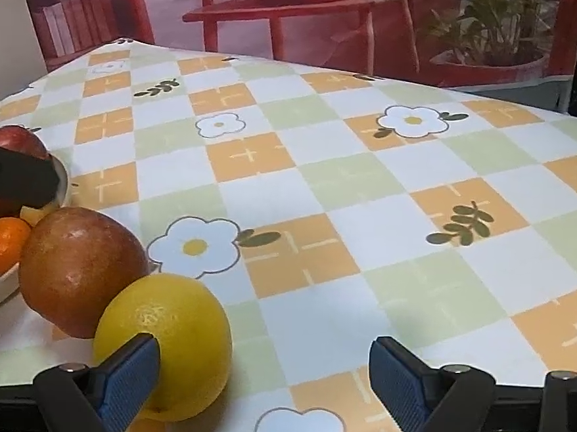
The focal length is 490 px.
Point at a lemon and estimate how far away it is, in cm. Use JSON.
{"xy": [172, 308], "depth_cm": 14.9}
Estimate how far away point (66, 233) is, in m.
0.210
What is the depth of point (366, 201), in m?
0.293
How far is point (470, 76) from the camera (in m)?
1.012
